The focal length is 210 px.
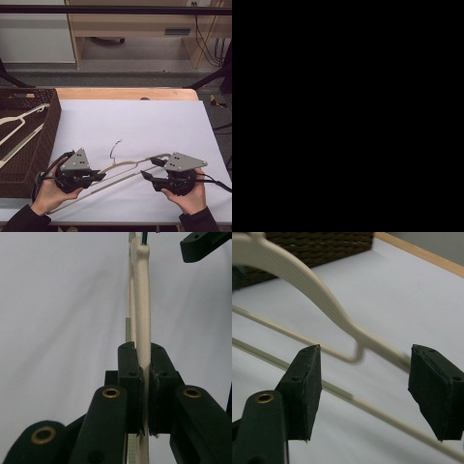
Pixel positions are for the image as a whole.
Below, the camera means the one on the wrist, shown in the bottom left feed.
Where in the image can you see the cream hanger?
(141, 304)

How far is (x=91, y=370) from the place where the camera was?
238 mm

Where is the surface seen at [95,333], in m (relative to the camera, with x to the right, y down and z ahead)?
(-0.026, -0.019, 0.268)

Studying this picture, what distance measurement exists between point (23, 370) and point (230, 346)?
0.251m

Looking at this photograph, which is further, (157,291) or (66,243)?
(66,243)

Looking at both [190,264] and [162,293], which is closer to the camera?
[162,293]

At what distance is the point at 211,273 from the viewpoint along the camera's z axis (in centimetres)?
34.3

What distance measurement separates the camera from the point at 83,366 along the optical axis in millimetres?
241

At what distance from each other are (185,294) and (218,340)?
8.9 cm

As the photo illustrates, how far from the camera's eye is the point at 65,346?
0.255 metres

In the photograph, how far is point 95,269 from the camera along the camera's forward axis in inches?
13.43

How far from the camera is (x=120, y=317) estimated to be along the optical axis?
0.284m

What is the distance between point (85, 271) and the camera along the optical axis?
0.336m

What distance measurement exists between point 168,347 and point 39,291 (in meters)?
0.201

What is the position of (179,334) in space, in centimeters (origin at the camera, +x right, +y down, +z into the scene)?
(8.2, -1.7, 27.0)

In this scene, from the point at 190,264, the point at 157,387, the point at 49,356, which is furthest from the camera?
the point at 190,264

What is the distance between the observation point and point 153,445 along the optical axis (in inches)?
7.72

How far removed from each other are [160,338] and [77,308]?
0.397 feet
